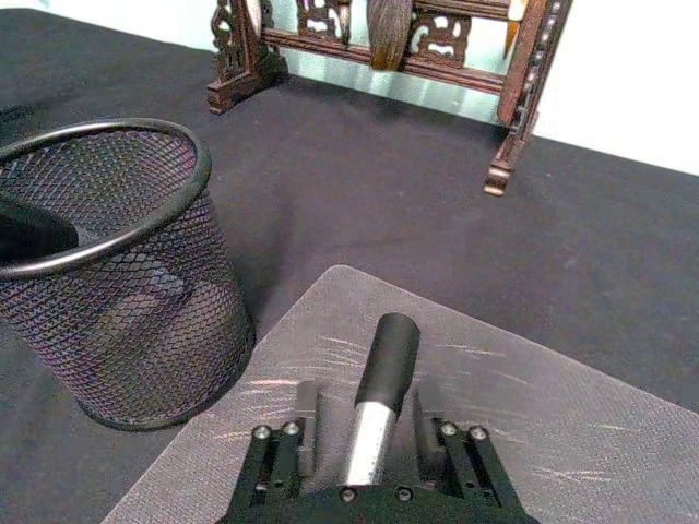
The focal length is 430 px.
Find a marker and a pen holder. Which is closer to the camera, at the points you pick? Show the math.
Marker: at (384, 355), depth ≈ 18.3 cm
Pen holder: at (109, 273), depth ≈ 12.3 cm
Compare the depths: 12.3 < 18.3
Closer: pen holder
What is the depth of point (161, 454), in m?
0.169
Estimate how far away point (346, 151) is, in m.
0.337
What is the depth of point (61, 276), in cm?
11.6
